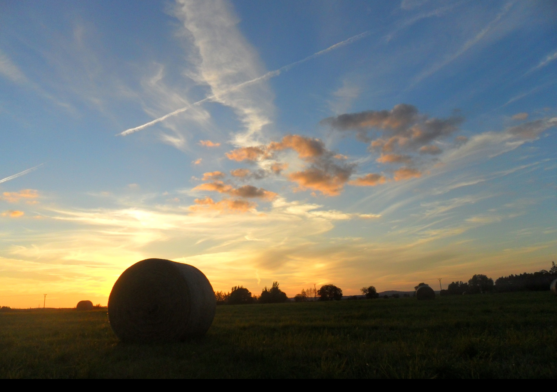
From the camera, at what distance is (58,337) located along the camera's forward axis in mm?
10188

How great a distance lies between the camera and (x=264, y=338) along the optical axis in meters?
8.98

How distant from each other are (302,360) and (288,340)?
1.85 meters

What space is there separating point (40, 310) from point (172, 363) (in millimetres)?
62998

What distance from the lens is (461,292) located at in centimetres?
7238

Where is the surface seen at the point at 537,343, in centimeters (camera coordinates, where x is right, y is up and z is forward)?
(506, -287, 709)

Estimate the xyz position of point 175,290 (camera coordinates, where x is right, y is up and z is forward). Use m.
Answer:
(-3.06, -2.80, 10.74)

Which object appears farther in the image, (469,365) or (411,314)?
(411,314)

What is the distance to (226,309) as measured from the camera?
28672 millimetres

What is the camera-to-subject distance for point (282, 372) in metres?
5.51

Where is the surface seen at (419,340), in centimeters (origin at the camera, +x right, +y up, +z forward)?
(310, -317, 798)

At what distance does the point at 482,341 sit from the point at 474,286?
267ft

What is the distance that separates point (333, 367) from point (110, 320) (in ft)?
25.9

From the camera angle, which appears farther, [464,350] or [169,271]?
[169,271]

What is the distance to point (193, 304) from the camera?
10523 mm

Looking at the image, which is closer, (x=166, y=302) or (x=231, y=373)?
(x=231, y=373)

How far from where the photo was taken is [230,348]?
7.73m

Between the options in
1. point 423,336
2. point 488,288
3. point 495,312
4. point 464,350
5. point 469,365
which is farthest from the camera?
point 488,288

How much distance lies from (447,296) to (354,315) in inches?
1540

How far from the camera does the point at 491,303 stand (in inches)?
883

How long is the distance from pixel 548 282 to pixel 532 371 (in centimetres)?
6857

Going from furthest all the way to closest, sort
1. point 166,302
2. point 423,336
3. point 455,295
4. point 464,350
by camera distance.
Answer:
point 455,295 → point 166,302 → point 423,336 → point 464,350

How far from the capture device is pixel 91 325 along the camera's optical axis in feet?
47.6
